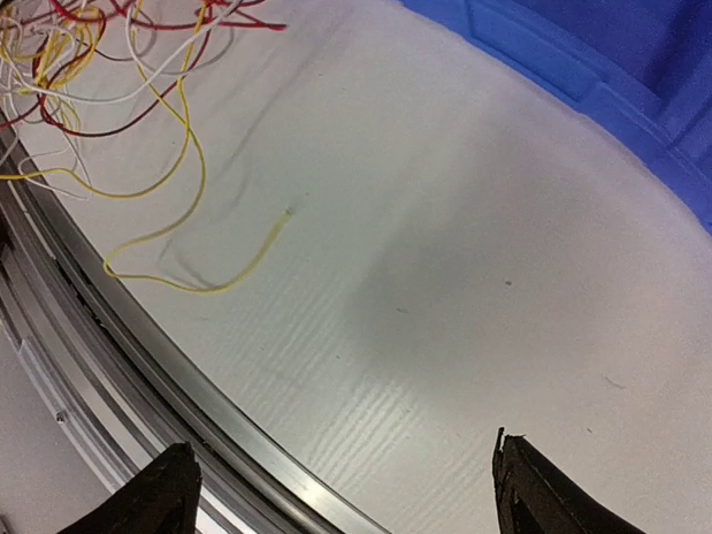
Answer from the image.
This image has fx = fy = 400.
Question: Which is further into the scene, the metal rail at <125, 358> or the surface at <601, 257>? Answer in a sentence.
Answer: Ranking the metal rail at <125, 358> and the surface at <601, 257> by depth, the farther comes out as the metal rail at <125, 358>.

Question: Distance of the surface at <360, 220> relative to the metal rail at <125, 358>? Reply in plain English.
Answer: Straight-line distance, the metal rail at <125, 358> to the surface at <360, 220>: 19.3 cm.

Question: How much is the distance from the surface at <244, 456> to the surface at <284, 429>? Answer in a sentence.
Answer: The surface at <284, 429> lies at a distance from the surface at <244, 456> of about 3.9 cm.

Question: I'd like the distance from the camera to the surface at <284, 429>. Answer in a sentence.
Answer: Looking through the camera, the surface at <284, 429> is about 21.6 cm away.

Question: Any idea how far the surface at <601, 257> is from the surface at <304, 332>? Answer in a sentence.
Answer: Going straight from the surface at <601, 257> to the surface at <304, 332> covers 16.5 cm.

Question: The surface at <360, 220> is how far from the camera? Answer in a sentence.
Answer: The distance from the camera to the surface at <360, 220> is 21.0 cm.

Question: The surface at <244, 456> is how far from the camera? Answer in a sentence.
Answer: Looking through the camera, the surface at <244, 456> is about 22.4 cm away.

Question: Length of the straight line joining the surface at <167, 238> and the surface at <581, 363>? Answer in a sentence.
Answer: Taking depth into account, the surface at <167, 238> and the surface at <581, 363> are 25.9 cm apart.

